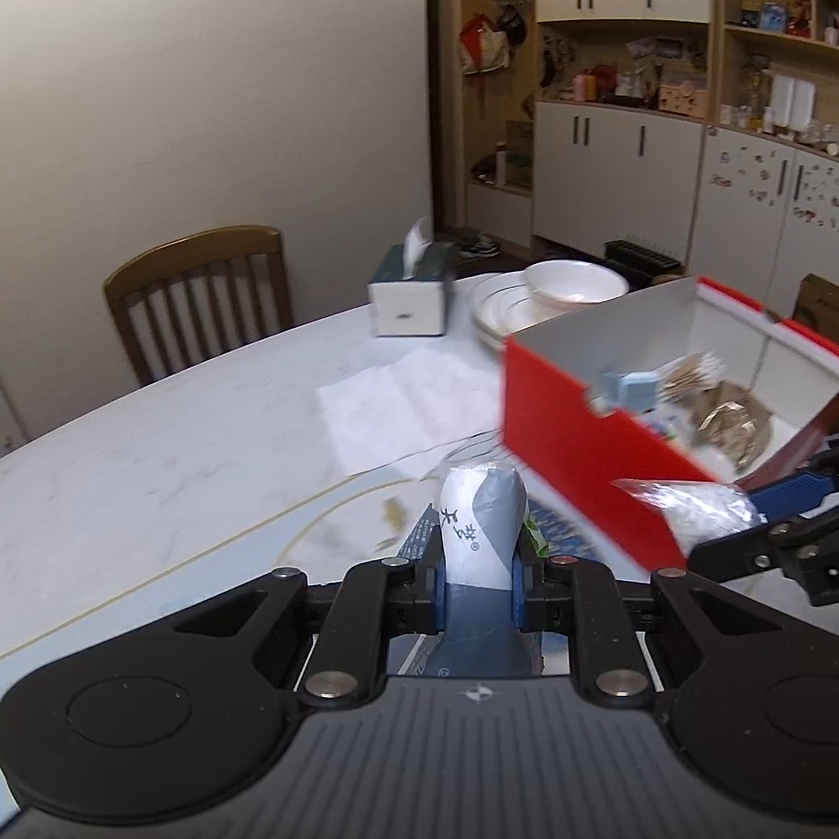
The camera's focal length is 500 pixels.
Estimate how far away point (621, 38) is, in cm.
196.3
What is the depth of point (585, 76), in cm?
206.7
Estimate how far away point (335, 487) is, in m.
0.40
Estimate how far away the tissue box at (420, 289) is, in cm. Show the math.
Physical size ≈ 9.8 cm
Edges: (368, 289), (451, 289)
Size in the image = 451 - 368 = 83 px
Depth = focal length × physical size / size in the image = 500 × 9.8 / 83 = 59.0 cm
